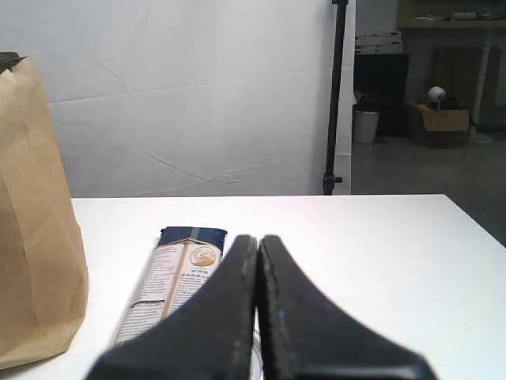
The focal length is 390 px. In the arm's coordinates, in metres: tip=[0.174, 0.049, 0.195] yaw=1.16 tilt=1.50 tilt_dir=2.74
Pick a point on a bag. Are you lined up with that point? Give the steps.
Bag: pixel (35, 214)
Going straight down, the gripper lands: below the picture
Offset right in the picture: about -0.184 m
Offset up in the picture: about 0.195 m
Picture right, in the arm's axes = (cos(yaw), sin(yaw)) = (cos(1.16), sin(1.16)) = (0.399, 0.917)
Picture up, in the arm's axes = (-sin(yaw), cos(yaw)) = (-0.917, 0.399)
Move = offset right * picture right + offset up * picture up = -0.184 * (0.399, 0.917) + 0.195 * (-0.917, 0.399) = (-0.252, -0.091) m
Target = tip + move = (0.174, 0.049) + (-0.252, -0.091) = (-0.078, -0.042) m
Length of the move = sqrt((-0.252)^2 + (-0.091)^2) = 0.268 m
Lined up (within 0.02 m)? 0.268 >= 0.02, so no
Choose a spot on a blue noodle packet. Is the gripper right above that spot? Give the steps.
Blue noodle packet: pixel (171, 277)
Going straight down, the gripper lands: below the picture
Offset right in the picture: about -0.102 m
Offset up in the picture: about 0.289 m
Picture right, in the arm's axes = (cos(yaw), sin(yaw)) = (cos(1.16), sin(1.16)) = (0.399, 0.917)
Picture up, in the arm's axes = (-sin(yaw), cos(yaw)) = (-0.917, 0.399)
Move = offset right * picture right + offset up * picture up = -0.102 * (0.399, 0.917) + 0.289 * (-0.917, 0.399) = (-0.306, 0.022) m
Target = tip + move = (0.174, 0.049) + (-0.306, 0.022) = (-0.132, 0.071) m
Length of the move = sqrt((-0.306)^2 + 0.022^2) = 0.307 m
Lined up (within 0.02 m)? 0.307 >= 0.02, so no
